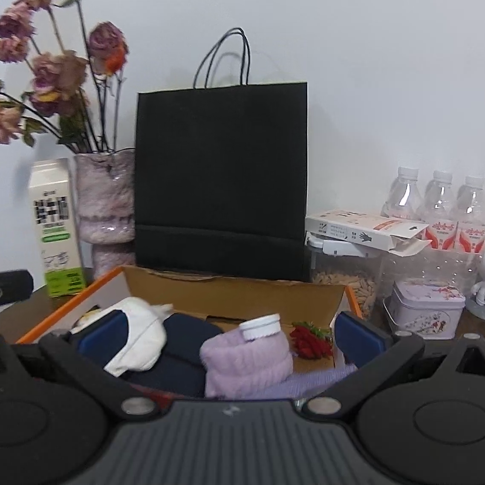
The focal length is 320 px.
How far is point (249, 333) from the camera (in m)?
0.289
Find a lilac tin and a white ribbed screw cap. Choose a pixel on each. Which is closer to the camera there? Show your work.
Lilac tin: pixel (426, 309), depth ≈ 36.3 cm
White ribbed screw cap: pixel (259, 326), depth ≈ 29.3 cm
Comparison: 29.3 < 36.3
Closer: white ribbed screw cap
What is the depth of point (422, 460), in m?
0.036
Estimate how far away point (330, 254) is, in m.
0.400
